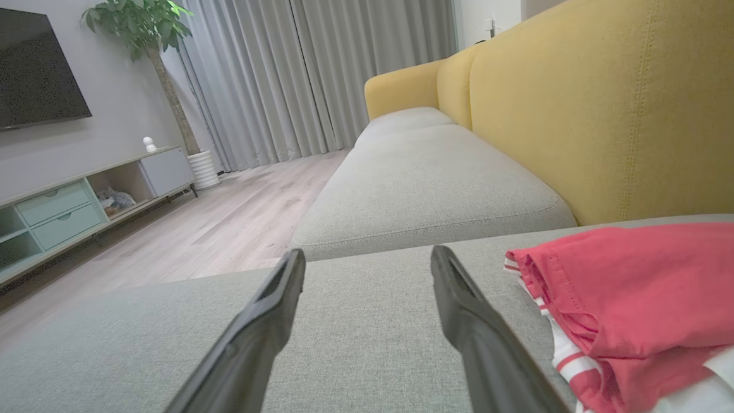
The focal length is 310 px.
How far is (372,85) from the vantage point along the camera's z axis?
9.005ft

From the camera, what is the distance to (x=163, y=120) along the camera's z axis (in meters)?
3.123

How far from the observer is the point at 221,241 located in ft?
5.518

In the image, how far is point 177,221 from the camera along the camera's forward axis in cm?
226.5

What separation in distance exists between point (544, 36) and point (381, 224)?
1.756ft

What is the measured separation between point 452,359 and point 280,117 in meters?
3.793

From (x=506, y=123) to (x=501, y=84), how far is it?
12.1 cm

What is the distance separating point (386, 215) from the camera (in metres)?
0.609

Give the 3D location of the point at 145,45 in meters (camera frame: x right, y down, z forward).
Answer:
(-1.978, -1.443, 2.818)

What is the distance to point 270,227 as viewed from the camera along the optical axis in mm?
1734

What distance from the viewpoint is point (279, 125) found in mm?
3708

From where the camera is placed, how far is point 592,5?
20.76 inches

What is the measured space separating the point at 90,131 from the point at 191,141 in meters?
0.859

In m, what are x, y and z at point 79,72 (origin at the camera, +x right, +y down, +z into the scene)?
(-2.210, -1.039, 2.373)

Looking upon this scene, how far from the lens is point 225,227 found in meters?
1.907

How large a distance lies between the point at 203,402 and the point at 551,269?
0.234 m

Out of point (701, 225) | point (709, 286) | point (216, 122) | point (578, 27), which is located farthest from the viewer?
point (216, 122)

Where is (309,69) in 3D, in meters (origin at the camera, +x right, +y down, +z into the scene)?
(-0.626, -1.479, 3.485)

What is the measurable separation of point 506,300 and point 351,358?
0.146 meters

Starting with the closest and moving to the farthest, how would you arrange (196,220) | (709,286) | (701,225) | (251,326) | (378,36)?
(251,326)
(709,286)
(701,225)
(196,220)
(378,36)

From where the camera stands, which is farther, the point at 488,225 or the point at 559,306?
the point at 488,225

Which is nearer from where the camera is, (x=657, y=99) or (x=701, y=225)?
(x=701, y=225)

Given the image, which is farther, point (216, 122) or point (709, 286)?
point (216, 122)
